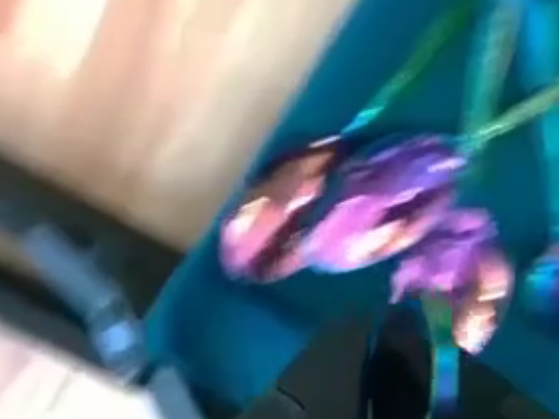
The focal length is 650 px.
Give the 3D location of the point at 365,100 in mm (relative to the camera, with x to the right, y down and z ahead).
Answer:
(32, -40, 237)

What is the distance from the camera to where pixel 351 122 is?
24.1 centimetres

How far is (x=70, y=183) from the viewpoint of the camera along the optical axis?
278 millimetres

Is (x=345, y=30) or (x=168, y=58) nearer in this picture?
(x=345, y=30)

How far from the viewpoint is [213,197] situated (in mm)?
272

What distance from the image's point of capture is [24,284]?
0.295 meters

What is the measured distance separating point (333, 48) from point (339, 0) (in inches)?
0.66

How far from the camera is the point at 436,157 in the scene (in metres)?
0.233

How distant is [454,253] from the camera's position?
0.245 meters

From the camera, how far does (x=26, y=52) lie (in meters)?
0.252

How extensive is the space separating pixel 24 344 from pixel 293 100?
196 millimetres

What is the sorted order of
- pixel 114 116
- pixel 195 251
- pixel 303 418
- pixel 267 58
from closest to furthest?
pixel 303 418, pixel 195 251, pixel 267 58, pixel 114 116

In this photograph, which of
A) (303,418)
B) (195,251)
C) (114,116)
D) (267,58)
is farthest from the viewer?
(114,116)

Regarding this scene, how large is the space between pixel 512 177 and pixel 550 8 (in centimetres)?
6.3

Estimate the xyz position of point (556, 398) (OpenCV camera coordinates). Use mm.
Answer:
(121, 83, 273)

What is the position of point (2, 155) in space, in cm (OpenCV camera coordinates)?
(-11.5, -2.2, 27.6)

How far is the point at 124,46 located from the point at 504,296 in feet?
0.599

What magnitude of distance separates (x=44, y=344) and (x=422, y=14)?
0.216 m

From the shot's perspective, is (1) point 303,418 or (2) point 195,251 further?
(2) point 195,251

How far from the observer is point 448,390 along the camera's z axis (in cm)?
7.1

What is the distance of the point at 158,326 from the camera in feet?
0.732

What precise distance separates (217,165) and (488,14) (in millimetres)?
118

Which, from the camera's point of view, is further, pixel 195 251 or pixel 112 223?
pixel 112 223
